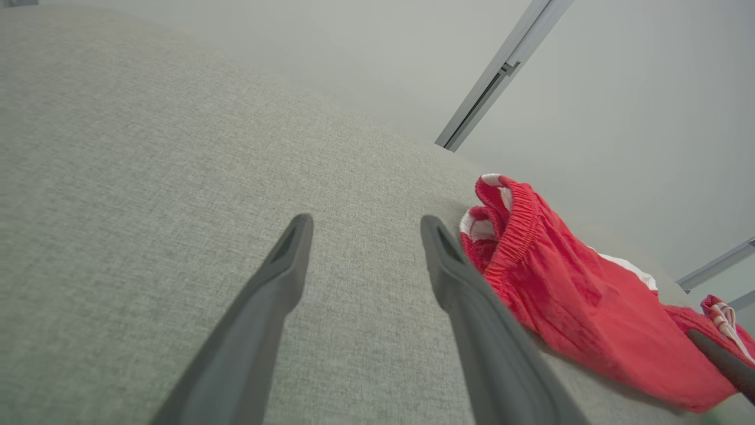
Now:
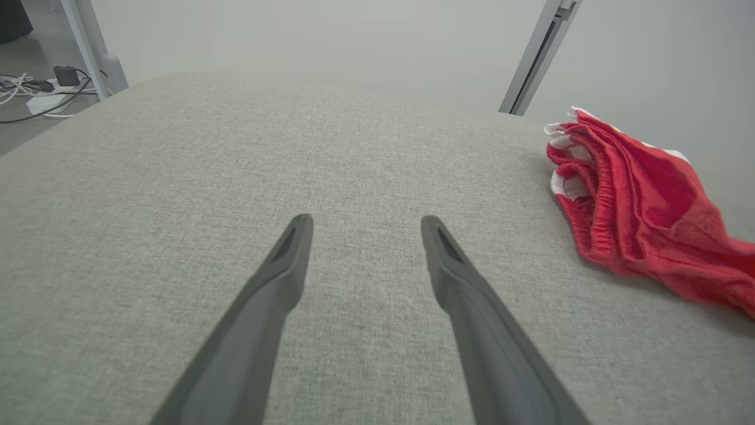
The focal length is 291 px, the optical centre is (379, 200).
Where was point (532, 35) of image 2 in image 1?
[478, 80]
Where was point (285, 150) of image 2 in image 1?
[192, 127]
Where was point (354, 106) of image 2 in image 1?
[289, 99]
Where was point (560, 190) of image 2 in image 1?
[466, 229]
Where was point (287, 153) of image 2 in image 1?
[194, 131]
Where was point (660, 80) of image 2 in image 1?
[572, 148]
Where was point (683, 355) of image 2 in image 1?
hidden
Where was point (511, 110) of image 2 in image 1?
[447, 142]
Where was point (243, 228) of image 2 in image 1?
[107, 207]
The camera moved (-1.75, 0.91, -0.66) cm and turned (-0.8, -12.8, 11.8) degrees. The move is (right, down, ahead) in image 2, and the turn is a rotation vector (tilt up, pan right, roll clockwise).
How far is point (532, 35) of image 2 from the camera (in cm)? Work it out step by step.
In image 1: (478, 80)
Lens distortion: small
Without the rotation = (478, 80) rotated by (0.8, 12.8, -11.8) degrees = (527, 36)
Disparity in x = 527 - 532 = -5 px, too small to triangulate
Estimated depth ~ 60.6 cm
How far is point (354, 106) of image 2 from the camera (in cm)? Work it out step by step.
In image 1: (289, 99)
Lens distortion: small
Without the rotation = (289, 99) rotated by (0.8, 12.8, -11.8) degrees = (338, 113)
Disparity in x = 338 - 354 = -16 px
Pixels from centre = 338 - 379 = -41 px
Depth = (focal length * move right - pixels from centre * move ahead) / disparity = (291 * (-1.75) - (-41) * (-0.66)) / (-16) = (-509.25 - 27.06) / (-16) = -536.31 / (-16) = 33.5 cm
